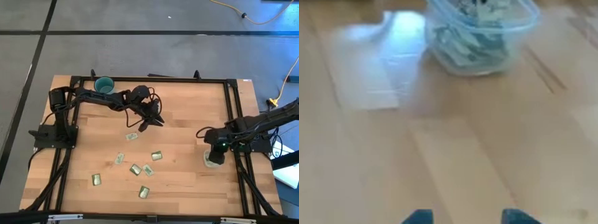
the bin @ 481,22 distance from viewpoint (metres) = 0.36
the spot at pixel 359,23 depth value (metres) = 0.41
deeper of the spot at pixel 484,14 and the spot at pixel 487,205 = spot at pixel 484,14
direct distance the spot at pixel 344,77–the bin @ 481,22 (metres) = 0.12
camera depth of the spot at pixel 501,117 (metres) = 0.35
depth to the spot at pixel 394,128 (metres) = 0.31
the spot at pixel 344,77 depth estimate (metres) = 0.34
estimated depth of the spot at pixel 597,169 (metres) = 0.33
